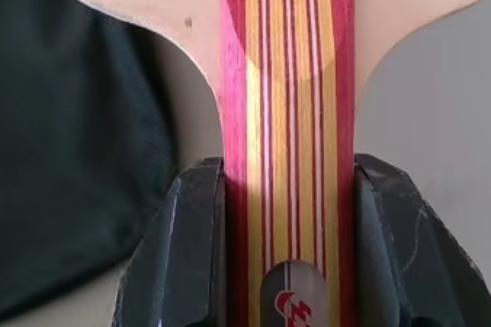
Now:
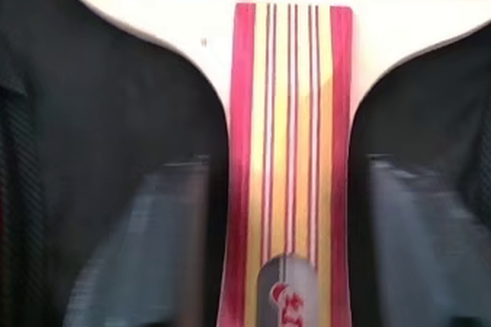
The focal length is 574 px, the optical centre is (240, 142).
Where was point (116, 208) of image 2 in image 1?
out of view
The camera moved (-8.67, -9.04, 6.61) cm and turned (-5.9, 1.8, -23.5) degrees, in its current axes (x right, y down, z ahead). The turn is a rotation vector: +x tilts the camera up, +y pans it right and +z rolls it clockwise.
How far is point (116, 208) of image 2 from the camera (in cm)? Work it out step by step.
In image 1: out of view, so can't triangulate
Depth ≈ 13.2 cm
